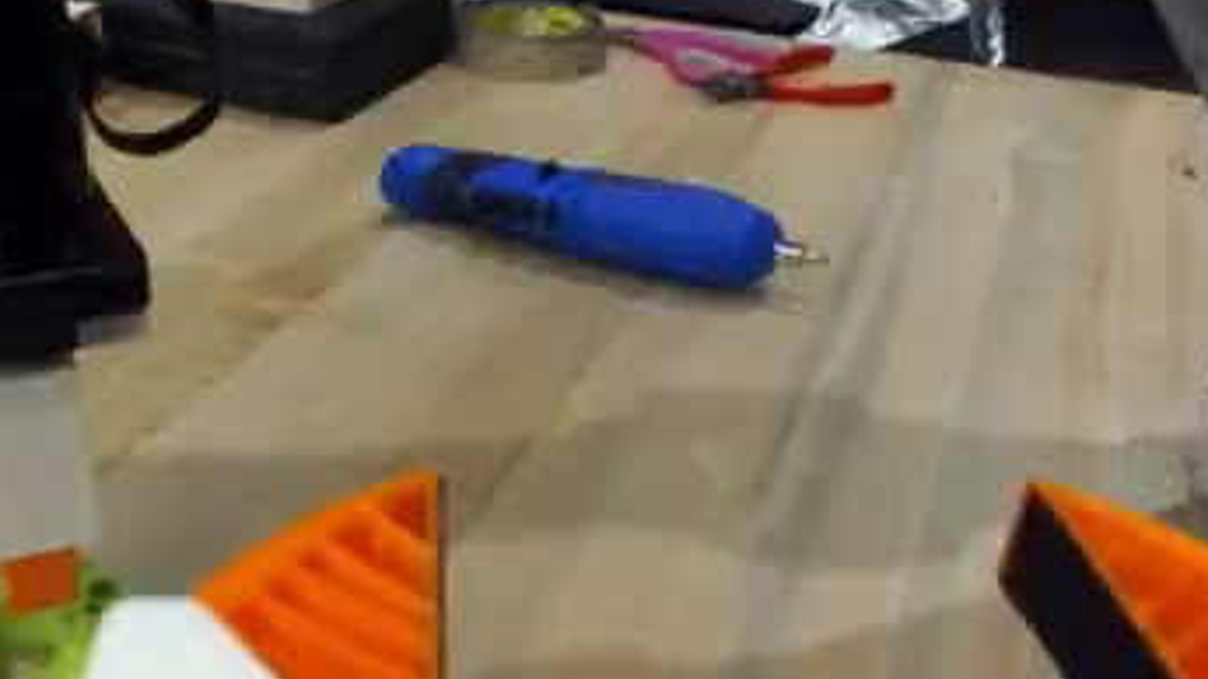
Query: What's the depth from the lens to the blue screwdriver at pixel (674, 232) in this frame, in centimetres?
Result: 58.8 cm
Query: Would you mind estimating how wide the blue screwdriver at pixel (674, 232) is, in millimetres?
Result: 43 mm
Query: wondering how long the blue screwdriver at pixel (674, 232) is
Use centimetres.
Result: 22.2 cm
